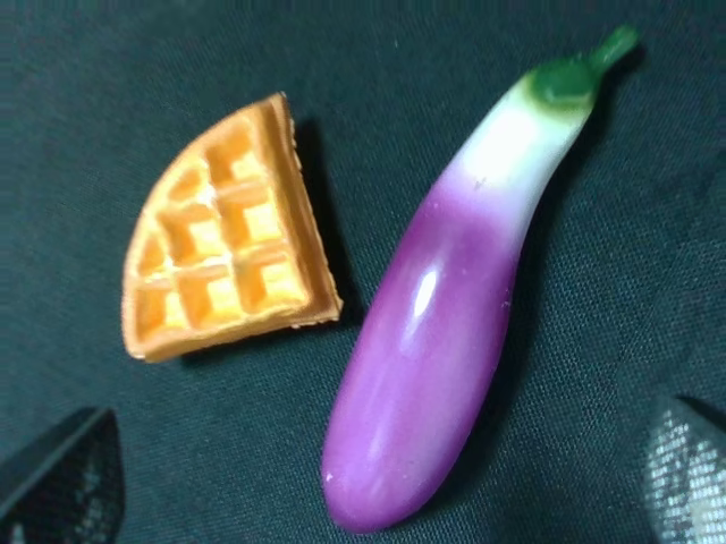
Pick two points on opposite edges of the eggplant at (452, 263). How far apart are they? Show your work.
Actual span ≈ 4.2 cm
Edges: (401, 242), (512, 289)
Span in the image = √((512 - 401)² + (289 - 242)²) = 121 px
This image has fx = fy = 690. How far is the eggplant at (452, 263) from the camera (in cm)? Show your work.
Depth = focal length · actual span / span in the image = 690 · 4.2 / 121 = 24.0 cm
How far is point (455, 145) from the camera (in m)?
0.269
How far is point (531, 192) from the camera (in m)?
0.237
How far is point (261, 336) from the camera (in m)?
0.290
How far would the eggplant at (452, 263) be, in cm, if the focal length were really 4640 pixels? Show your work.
Depth = focal length · actual span / span in the image = 4640 · 4.2 / 121 = 161.1 cm
